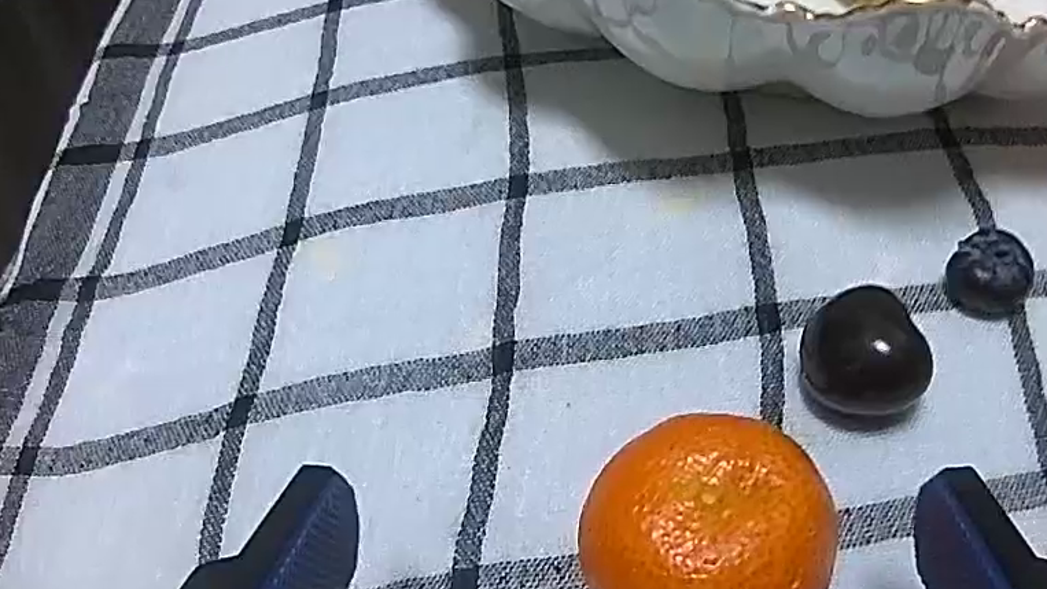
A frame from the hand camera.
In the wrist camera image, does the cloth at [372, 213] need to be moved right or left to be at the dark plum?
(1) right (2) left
1
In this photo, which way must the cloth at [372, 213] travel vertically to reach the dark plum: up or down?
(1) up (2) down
2
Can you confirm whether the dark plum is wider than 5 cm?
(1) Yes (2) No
2
